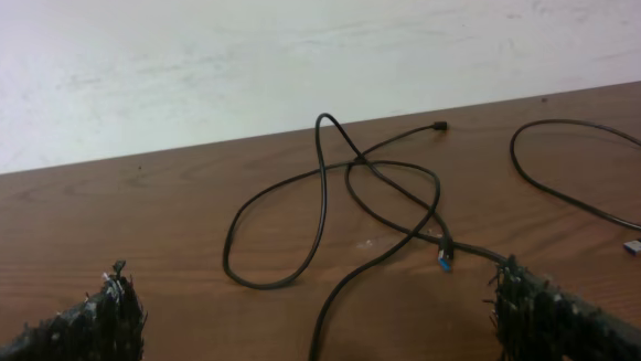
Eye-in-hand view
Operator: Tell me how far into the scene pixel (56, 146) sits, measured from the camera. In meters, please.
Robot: 0.637
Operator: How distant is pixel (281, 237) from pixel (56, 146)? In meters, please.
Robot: 0.525
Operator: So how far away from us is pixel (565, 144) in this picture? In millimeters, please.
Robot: 464
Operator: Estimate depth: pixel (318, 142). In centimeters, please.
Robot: 52.7
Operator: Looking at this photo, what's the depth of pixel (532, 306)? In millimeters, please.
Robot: 79
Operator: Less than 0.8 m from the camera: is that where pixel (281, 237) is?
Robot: yes
